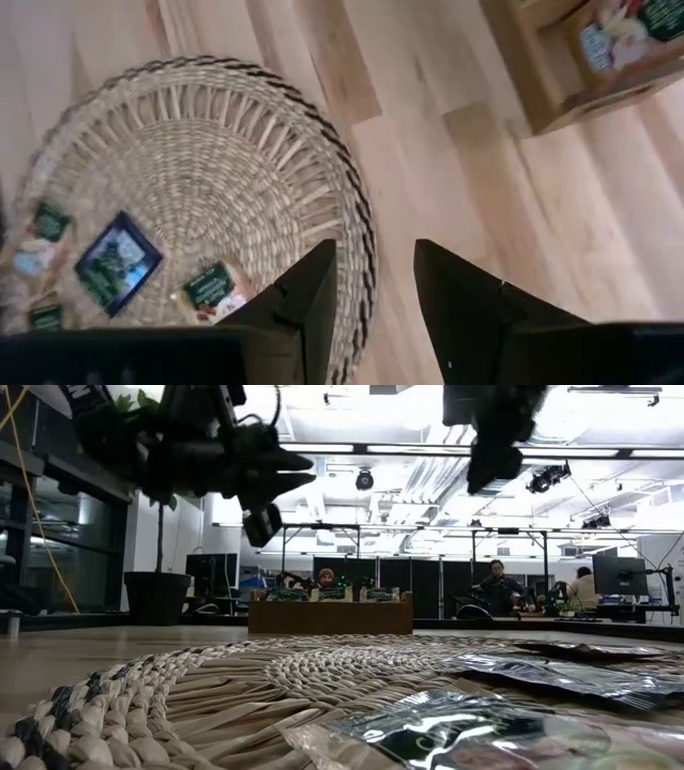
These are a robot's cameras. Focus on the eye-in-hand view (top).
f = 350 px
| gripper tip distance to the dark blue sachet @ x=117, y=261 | 304 mm. |
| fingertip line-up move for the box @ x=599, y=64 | Right 165 mm, up 56 mm. |
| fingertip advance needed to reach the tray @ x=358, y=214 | 164 mm. |
